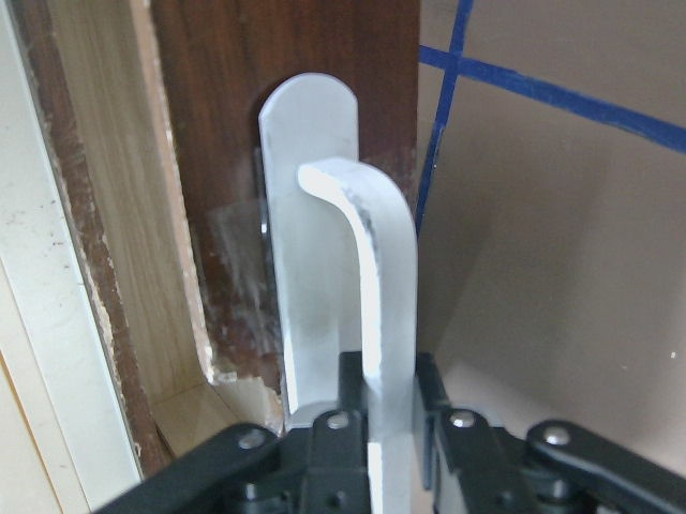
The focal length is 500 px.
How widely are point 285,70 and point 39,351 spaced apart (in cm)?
18.5

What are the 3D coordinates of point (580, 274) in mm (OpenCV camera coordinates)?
(121, 10, 265)

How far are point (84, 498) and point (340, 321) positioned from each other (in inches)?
8.02

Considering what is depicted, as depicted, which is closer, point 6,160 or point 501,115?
point 6,160

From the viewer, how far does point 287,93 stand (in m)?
0.120

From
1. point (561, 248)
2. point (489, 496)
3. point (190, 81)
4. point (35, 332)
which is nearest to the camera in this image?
point (489, 496)

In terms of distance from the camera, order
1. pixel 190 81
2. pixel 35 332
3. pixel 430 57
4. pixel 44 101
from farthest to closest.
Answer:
pixel 430 57
pixel 35 332
pixel 44 101
pixel 190 81

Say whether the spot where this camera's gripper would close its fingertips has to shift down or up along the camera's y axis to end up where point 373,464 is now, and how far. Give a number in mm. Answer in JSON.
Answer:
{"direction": "down", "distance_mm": 19}

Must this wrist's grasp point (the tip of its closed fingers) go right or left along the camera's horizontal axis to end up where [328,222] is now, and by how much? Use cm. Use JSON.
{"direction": "left", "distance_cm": 1.8}

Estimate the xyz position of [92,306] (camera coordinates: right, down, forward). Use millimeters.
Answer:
(-120, 24, 232)

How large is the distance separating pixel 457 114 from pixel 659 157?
4.46 inches

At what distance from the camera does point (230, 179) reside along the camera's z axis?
0.399 ft

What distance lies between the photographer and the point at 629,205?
234mm

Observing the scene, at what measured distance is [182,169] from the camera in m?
0.116

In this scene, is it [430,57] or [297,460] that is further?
[430,57]

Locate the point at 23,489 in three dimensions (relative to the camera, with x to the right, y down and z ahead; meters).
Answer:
(-0.158, 0.113, 0.239)

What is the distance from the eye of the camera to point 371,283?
11.9 cm

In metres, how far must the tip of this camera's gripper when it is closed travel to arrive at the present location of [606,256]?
0.152

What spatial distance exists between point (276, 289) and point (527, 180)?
0.186 m

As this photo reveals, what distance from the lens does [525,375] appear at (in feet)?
1.029

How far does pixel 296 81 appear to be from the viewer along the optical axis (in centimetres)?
12.0

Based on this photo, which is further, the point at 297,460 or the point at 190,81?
the point at 190,81

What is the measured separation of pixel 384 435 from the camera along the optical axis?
0.134 meters

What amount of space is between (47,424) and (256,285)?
0.565ft

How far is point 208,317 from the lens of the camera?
0.131m

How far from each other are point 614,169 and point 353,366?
0.171 m

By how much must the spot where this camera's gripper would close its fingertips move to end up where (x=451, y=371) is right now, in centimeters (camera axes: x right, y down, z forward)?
(6.2, 4.6, 20.7)
